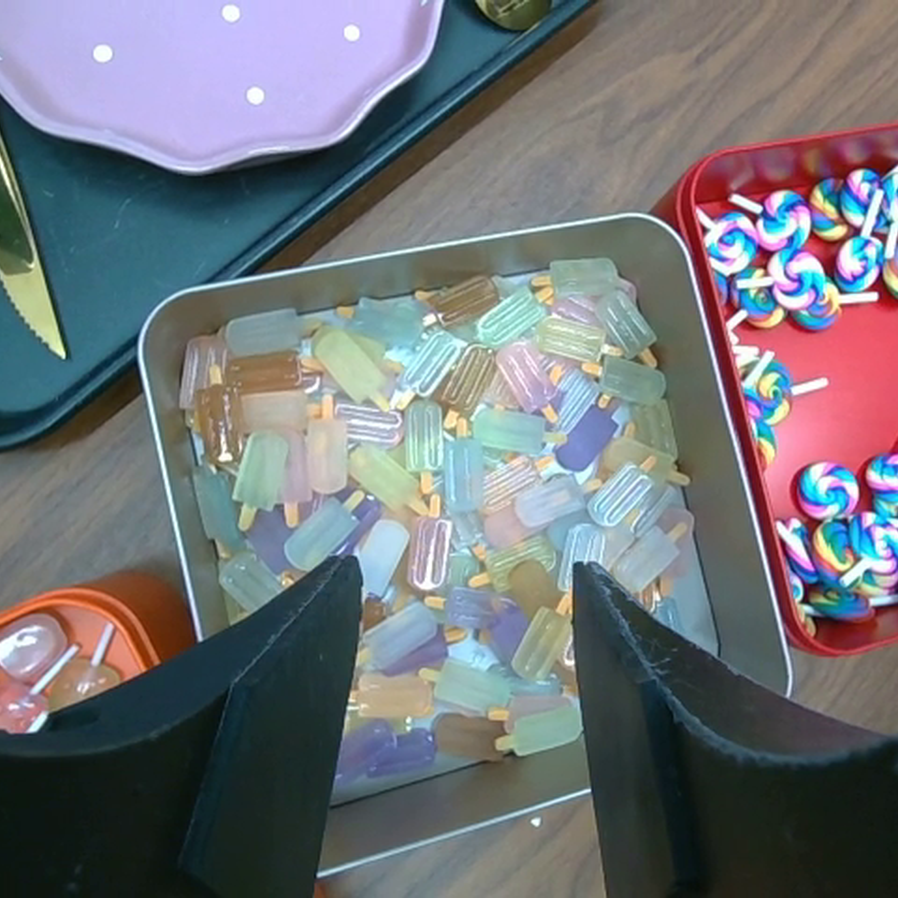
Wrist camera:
Please say distance from gripper finger tip until the pink plate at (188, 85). In mm, please. Reply in plain English. About 232 millimetres straight-line.
What's the horizontal offset of the black tray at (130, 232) from the tool tip in this view, in mm? Reply in plain English. It's 132 millimetres to the left.
The black tray — how far ahead of the fingertips along the approach axis, in mm? Reply in plain English. Around 164 millimetres to go.
